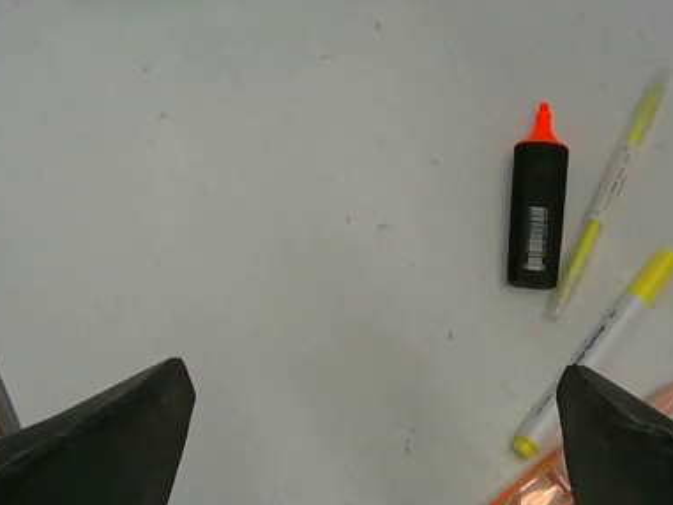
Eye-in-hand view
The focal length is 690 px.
The estimated depth of the spot at pixel 666,140 from the camera is 35.2 centimeters.
In the comparison between the spot at pixel 567,336 and the spot at pixel 0,241, the closer to the camera is the spot at pixel 567,336.
Between the spot at pixel 401,445 and the spot at pixel 567,336, the distance is 9.5 centimeters.
